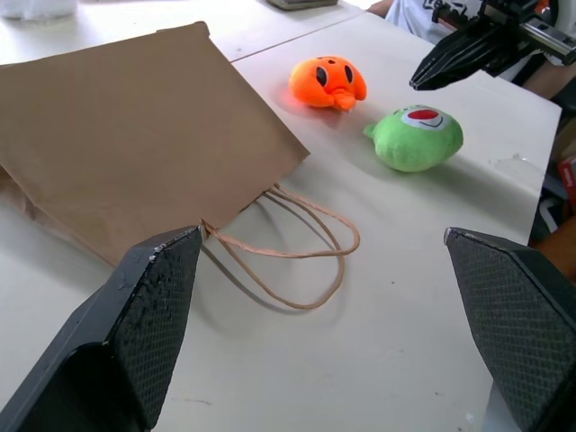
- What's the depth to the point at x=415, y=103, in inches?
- The point at x=415, y=103 sits about 18.4 in away.
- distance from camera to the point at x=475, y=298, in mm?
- Estimated at 86 mm.
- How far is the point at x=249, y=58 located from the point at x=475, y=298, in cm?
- Looks like 43.6 cm.
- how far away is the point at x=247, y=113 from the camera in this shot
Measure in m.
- The camera is 0.301 m from the point at x=247, y=113.
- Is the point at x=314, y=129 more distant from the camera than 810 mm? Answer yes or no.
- no
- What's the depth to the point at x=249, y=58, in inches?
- I'd estimate 17.7 in.
